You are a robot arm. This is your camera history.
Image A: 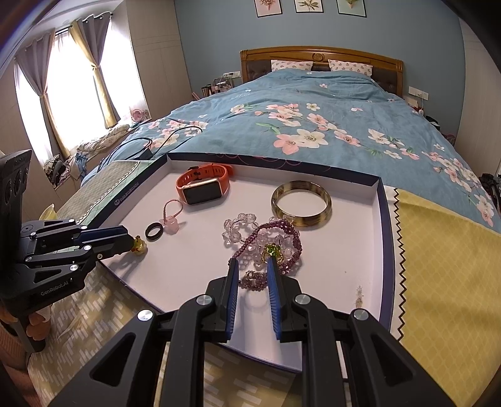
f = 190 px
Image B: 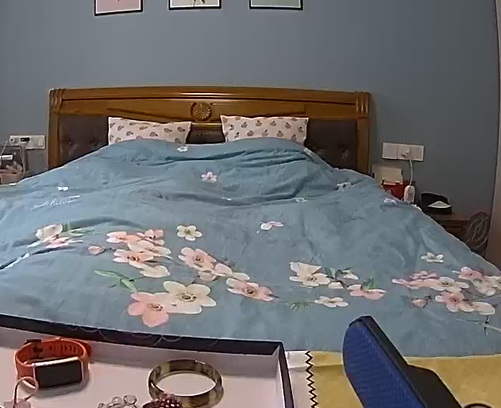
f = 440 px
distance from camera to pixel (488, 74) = 2.34 meters
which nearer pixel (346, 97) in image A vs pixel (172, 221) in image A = pixel (172, 221) in image A
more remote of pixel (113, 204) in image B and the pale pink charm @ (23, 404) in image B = pixel (113, 204) in image B
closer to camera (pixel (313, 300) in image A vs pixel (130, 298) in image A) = pixel (313, 300) in image A
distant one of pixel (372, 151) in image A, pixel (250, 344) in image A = pixel (372, 151) in image A
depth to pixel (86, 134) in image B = 2.36 meters
